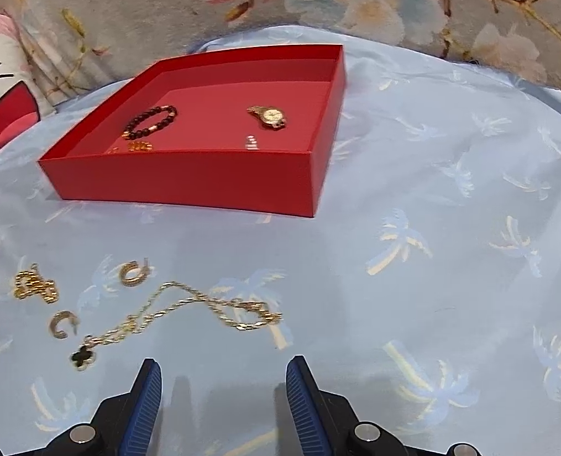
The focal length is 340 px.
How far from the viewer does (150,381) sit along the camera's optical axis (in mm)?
97

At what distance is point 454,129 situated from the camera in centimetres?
30.1

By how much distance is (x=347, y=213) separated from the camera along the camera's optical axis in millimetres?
222

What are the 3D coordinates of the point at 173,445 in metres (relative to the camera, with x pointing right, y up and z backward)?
(-0.041, -0.087, -0.112)

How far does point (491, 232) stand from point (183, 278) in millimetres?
201

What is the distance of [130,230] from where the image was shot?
0.742ft

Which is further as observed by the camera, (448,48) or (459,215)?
(448,48)

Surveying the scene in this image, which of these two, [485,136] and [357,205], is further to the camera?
[485,136]

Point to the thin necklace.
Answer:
[168,305]

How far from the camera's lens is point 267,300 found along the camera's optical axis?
6.73 inches

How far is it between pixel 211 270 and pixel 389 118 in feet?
0.80

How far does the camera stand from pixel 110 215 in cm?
24.5

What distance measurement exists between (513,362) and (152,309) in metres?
0.19

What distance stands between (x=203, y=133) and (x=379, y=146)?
16.6cm

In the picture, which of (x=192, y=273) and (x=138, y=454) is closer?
(x=138, y=454)

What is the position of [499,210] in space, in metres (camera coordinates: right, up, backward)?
(0.165, 0.020, -0.218)

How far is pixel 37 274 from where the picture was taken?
7.75 inches

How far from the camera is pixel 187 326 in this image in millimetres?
160
